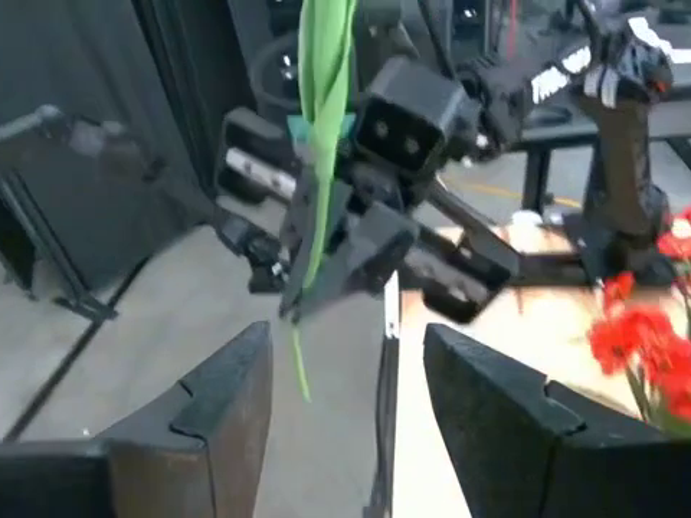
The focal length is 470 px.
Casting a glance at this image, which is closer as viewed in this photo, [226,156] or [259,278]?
[226,156]

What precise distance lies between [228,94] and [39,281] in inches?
59.29

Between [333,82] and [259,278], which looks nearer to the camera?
[333,82]

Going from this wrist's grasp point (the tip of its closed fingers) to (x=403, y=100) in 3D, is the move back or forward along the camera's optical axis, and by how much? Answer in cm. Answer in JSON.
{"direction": "forward", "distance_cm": 12.5}

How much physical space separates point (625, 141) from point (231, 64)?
2464 mm

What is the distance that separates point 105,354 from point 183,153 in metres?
1.144

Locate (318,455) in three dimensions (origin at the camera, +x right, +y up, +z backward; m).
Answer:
(-0.089, -0.635, -1.498)

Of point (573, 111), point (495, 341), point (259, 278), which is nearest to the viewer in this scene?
point (495, 341)

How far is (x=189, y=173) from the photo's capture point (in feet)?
8.453

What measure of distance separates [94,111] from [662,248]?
2.237m

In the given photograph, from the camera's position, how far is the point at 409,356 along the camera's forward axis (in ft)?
2.329

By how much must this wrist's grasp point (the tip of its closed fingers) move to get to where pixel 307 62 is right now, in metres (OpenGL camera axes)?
(-0.014, 0.077, -0.029)

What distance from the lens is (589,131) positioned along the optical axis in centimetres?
109.0

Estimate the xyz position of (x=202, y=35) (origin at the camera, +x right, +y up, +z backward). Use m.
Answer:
(-0.758, 1.181, -2.392)

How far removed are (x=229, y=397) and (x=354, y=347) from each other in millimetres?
1824

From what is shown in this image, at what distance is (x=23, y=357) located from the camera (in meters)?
2.011

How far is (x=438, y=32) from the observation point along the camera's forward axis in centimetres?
28.4

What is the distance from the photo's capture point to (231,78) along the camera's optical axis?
2.634m

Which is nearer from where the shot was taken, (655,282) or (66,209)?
(655,282)

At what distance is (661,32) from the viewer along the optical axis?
1245mm

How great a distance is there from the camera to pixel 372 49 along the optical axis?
29.8 centimetres

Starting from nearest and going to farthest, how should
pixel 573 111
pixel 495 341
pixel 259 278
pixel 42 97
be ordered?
pixel 495 341 → pixel 259 278 → pixel 573 111 → pixel 42 97

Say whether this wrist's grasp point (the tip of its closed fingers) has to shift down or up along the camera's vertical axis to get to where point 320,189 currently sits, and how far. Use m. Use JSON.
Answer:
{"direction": "up", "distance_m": 0.045}

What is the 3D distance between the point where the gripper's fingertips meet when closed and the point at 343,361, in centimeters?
173.5

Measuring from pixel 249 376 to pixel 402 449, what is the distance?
565 millimetres

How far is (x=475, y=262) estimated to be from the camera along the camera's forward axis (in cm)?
26.8

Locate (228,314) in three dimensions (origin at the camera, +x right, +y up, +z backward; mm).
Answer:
(-531, -250, -2066)
